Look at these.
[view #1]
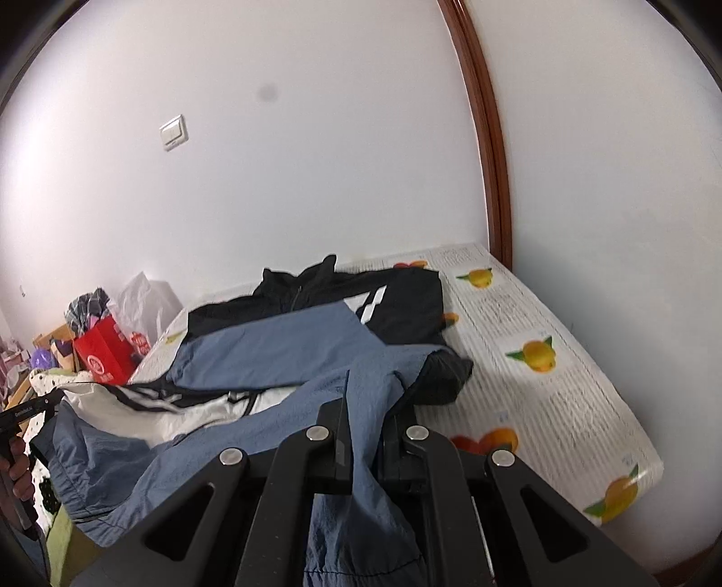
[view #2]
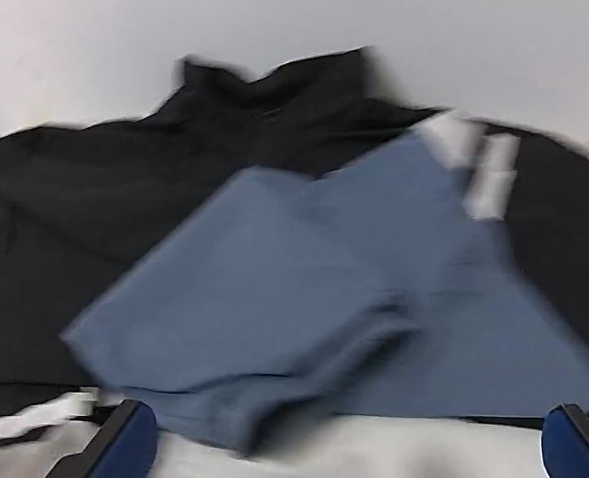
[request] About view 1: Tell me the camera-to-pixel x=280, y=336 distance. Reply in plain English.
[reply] The depth is 47.0 centimetres.
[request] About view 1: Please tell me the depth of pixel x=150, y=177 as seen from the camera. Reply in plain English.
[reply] Roughly 58.2 centimetres from the viewpoint.
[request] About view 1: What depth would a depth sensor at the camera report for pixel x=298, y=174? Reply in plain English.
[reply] 62.3 centimetres or so.
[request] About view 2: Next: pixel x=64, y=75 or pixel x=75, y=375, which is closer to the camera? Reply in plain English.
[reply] Going with pixel x=75, y=375.
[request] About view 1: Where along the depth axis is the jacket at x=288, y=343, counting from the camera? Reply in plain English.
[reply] 44.6 centimetres.
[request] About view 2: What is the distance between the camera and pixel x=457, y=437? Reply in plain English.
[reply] The camera is 21.3 centimetres from pixel x=457, y=437.
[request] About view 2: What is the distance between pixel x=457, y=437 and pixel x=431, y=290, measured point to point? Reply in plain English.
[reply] 8.4 centimetres
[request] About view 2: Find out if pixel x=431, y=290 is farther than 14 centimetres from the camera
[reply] Yes.
